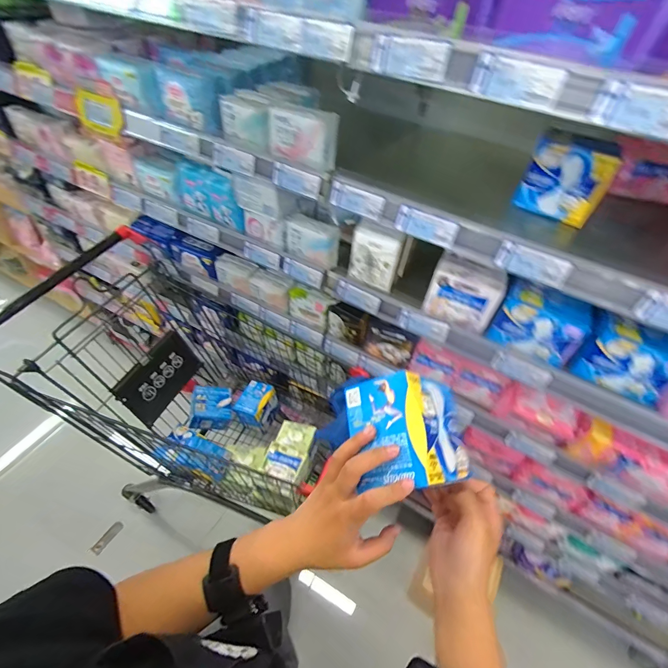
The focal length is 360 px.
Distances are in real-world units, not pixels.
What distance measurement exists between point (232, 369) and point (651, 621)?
1.504m

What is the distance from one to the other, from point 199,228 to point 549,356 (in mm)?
804

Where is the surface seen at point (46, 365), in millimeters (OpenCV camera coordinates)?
(-654, 71, 829)

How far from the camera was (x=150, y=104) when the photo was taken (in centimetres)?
73.0

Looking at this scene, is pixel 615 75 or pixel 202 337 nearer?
pixel 615 75

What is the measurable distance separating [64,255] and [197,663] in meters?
1.817

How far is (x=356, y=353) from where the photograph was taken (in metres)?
0.897

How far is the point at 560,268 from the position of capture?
50.6 centimetres

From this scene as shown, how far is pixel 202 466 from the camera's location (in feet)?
2.932

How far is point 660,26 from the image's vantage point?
341 millimetres

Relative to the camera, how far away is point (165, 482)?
1084 millimetres

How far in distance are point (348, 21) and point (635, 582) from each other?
1.355m

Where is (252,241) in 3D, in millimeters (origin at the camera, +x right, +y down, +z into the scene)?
(-188, -213, 840)

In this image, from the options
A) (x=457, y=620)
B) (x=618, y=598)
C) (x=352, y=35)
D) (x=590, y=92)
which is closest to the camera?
(x=457, y=620)

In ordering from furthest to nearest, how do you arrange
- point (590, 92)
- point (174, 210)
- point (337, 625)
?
point (337, 625) → point (174, 210) → point (590, 92)

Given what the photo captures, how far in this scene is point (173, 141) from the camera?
0.776m

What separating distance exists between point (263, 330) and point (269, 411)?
248 mm

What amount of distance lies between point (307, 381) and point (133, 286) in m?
0.554

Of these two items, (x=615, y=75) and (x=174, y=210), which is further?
(x=174, y=210)

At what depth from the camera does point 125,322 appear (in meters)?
1.654

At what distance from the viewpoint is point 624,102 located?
1.221ft

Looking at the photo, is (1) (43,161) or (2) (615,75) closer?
(2) (615,75)

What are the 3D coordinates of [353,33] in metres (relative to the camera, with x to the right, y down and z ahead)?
(0.025, -0.378, 0.459)
